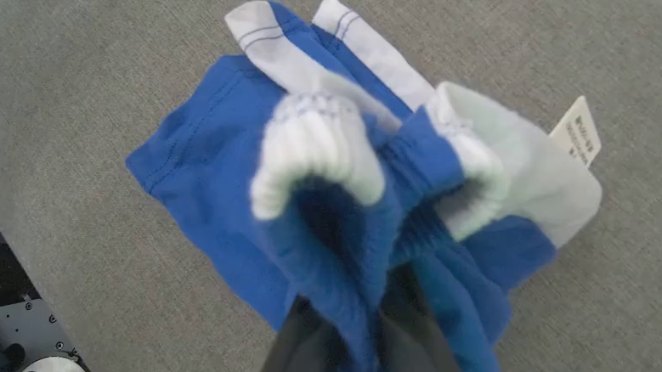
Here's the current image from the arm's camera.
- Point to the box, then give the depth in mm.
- I'd need a view that shows the box, and this one doesn't.
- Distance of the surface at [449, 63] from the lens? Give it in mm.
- 224 mm
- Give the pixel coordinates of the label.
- [576, 132]
